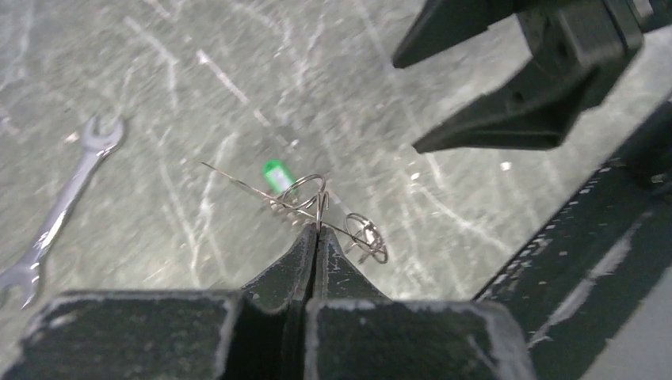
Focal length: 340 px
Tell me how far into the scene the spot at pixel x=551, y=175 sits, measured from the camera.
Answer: About 0.39 metres.
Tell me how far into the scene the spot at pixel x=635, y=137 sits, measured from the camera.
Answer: About 0.40 metres.
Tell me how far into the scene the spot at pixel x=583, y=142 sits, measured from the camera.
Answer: About 0.40 metres.
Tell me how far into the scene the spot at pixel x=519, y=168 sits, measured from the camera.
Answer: About 0.39 metres.
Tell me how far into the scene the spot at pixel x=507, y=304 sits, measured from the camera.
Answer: About 0.35 metres.
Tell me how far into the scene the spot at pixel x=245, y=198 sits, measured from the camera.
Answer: About 0.38 metres.
